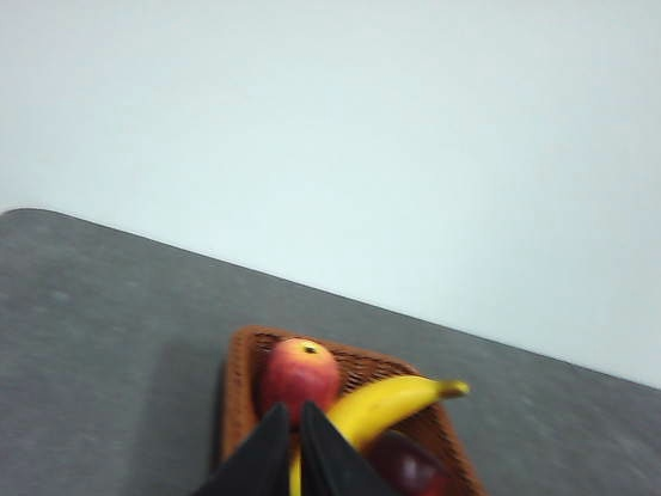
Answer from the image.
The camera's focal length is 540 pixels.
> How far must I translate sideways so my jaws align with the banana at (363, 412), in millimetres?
56 mm to the right
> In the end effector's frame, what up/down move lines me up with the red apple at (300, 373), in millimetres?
150 mm down
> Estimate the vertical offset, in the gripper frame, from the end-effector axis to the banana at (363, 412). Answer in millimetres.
183 mm down
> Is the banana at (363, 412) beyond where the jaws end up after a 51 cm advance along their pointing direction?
no
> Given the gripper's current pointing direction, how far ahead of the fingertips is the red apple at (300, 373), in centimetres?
28.4 cm
